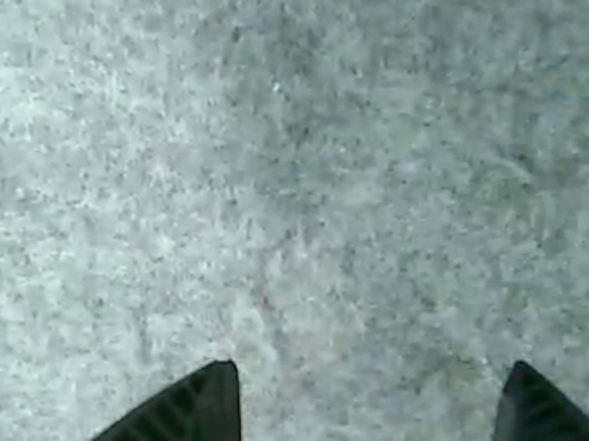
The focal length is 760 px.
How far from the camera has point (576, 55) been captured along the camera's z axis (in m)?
0.128

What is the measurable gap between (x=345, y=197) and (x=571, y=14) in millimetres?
47

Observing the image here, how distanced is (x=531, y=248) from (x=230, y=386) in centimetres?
6.2

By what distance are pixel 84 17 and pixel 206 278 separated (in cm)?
5.1

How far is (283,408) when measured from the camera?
0.520 feet

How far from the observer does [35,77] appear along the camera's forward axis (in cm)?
12.4

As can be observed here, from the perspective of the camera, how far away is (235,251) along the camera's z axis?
14.1 centimetres

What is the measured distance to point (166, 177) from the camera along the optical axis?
13.4cm

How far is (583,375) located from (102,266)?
9.9cm

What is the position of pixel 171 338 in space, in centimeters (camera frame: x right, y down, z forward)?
(-2.4, 2.3, 14.9)

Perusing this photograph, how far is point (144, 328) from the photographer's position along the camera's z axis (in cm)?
14.8

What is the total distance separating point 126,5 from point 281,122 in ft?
0.102

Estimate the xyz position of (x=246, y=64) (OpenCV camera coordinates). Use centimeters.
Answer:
(-0.8, -2.6, 12.6)

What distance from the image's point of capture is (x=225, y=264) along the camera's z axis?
0.142 meters

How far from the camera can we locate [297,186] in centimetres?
13.6

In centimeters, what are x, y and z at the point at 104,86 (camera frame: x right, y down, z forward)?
(-3.1, -2.2, 12.5)

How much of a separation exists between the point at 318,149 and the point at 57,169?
0.045m

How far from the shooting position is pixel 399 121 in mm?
132
